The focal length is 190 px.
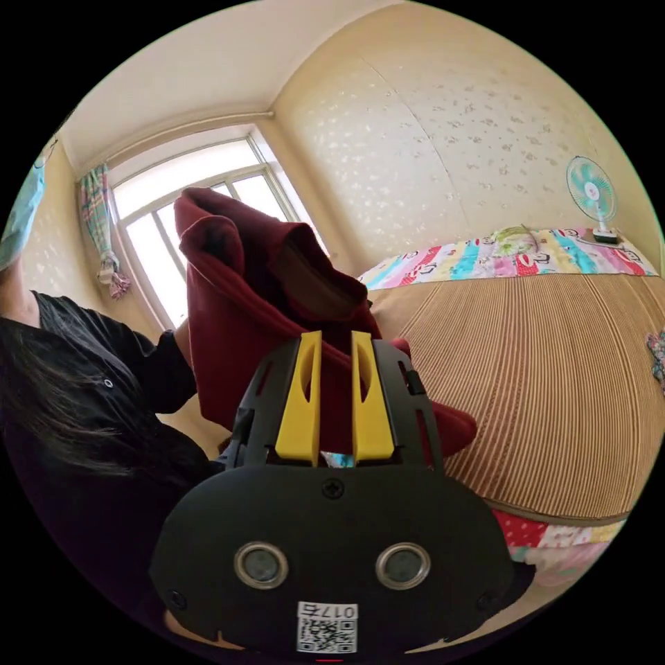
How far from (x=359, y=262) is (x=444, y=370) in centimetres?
188.2

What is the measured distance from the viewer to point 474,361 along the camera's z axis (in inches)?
15.19

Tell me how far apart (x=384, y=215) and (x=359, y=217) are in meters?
0.289

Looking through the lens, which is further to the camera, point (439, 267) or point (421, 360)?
point (439, 267)

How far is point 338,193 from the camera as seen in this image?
66.04 inches

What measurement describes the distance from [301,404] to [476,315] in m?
0.640

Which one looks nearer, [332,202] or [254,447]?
[254,447]

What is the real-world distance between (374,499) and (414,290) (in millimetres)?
951

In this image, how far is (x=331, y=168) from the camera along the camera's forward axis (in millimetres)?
1518

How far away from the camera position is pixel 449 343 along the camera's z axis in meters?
0.478

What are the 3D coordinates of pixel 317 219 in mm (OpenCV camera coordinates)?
(-165, -1300, 1860)

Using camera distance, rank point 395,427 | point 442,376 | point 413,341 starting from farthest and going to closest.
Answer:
point 413,341 > point 442,376 > point 395,427

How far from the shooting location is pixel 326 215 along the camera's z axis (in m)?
1.902

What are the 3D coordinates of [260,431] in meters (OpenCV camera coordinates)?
(-0.027, 0.034, 0.065)

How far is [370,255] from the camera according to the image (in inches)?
74.51

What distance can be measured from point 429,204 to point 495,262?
83.0cm

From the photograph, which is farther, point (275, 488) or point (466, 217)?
point (466, 217)

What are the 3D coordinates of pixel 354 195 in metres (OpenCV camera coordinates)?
(0.208, -1.404, 1.585)

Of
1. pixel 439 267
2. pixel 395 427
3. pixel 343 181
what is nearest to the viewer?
pixel 395 427

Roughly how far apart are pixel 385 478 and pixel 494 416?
370 millimetres

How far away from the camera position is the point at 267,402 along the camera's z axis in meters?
0.076

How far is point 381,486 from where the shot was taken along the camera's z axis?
0.146 ft

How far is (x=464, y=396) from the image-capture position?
0.337 metres
